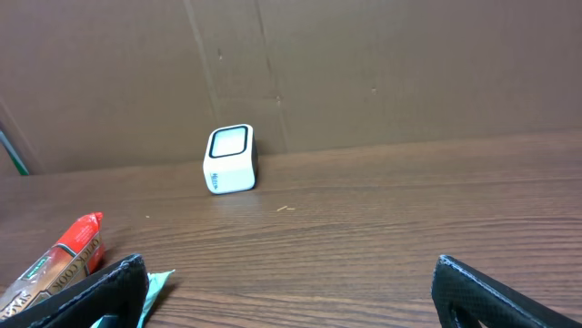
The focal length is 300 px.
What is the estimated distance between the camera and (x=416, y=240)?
1.146 feet

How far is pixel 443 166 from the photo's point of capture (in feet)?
1.60

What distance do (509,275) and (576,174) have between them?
0.24 metres

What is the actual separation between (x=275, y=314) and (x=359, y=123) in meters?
0.42

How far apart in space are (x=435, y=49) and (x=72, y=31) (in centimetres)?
75.8

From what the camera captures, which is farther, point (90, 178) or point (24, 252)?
point (90, 178)

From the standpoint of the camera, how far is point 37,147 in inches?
33.38

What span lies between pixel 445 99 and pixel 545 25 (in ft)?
0.57

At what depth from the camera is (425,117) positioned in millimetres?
566

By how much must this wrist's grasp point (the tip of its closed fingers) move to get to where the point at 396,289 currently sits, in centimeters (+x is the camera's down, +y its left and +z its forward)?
(9.2, -10.9, 20.0)

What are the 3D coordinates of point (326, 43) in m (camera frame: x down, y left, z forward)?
(-0.221, -0.072, 0.547)

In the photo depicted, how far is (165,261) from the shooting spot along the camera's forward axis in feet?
1.31

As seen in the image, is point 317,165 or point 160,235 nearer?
point 160,235

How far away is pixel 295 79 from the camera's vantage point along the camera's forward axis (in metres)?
0.59

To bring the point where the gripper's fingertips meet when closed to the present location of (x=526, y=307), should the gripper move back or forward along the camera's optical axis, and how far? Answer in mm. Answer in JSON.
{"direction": "back", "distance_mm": 33}

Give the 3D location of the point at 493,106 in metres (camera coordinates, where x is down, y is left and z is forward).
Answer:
(-0.103, -0.373, 0.531)

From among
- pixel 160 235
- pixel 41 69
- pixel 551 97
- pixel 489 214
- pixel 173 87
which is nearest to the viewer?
pixel 489 214

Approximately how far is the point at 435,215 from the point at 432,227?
0.082ft

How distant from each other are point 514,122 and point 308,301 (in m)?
0.51

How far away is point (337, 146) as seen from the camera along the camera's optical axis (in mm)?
634

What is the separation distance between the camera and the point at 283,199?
0.49 metres

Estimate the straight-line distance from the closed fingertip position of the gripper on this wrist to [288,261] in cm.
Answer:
27.6

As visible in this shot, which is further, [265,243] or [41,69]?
[41,69]

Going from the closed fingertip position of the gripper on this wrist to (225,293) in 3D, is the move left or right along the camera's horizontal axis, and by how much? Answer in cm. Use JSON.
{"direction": "left", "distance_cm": 7.1}

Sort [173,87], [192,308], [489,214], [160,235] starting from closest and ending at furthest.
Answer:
[192,308] < [489,214] < [160,235] < [173,87]

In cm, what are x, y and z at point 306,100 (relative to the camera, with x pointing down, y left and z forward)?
(-12.7, -3.6, 60.5)

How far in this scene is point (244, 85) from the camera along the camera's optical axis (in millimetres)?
619
